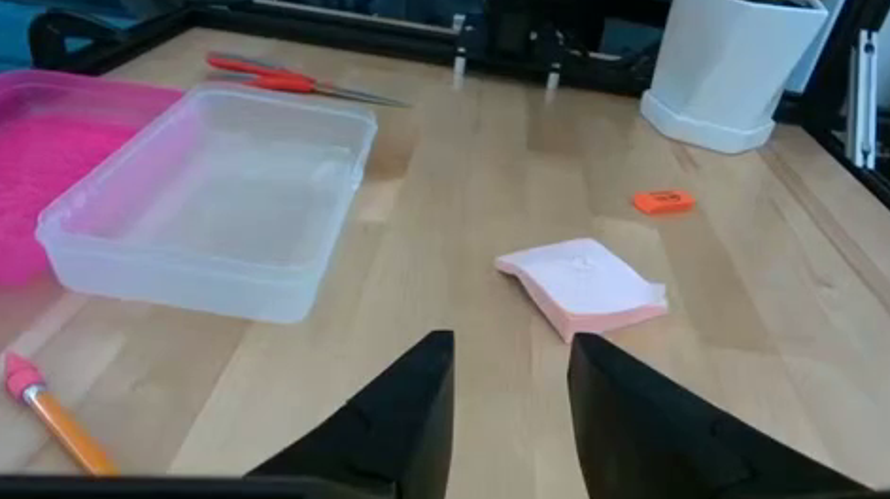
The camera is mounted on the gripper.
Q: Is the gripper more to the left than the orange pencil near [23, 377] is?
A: Nope
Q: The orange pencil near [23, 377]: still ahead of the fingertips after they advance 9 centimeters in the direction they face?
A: Yep
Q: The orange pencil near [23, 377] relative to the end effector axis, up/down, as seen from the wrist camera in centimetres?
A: You need 8.2 centimeters down.
